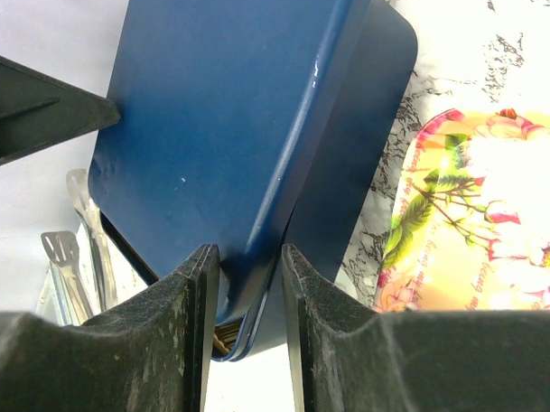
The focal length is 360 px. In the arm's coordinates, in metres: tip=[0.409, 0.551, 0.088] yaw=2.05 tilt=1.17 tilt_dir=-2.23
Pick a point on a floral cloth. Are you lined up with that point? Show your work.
Floral cloth: at (469, 246)
Going straight down, the gripper lands at: (249, 252)
Gap right in the image ~ 0.068 m
Gap up in the image ~ 0.001 m
Image right, in the arm's axes = (cos(yaw), sin(yaw)) = (cos(2.05), sin(2.05)) = (-0.461, 0.887)
Image up, in the arm's axes = (-sin(yaw), cos(yaw)) = (-0.887, -0.461)
Move = gap right * image right + gap up * image up = 0.068 * (-0.461, 0.887) + 0.001 * (-0.887, -0.461) = (-0.032, 0.060) m
Target = tip + move = (0.409, 0.551) + (-0.032, 0.060) = (0.377, 0.611) m
Length of the move = sqrt((-0.032)**2 + 0.060**2) = 0.068 m
Lined up (within 0.02 m)? 0.068 >= 0.02, so no
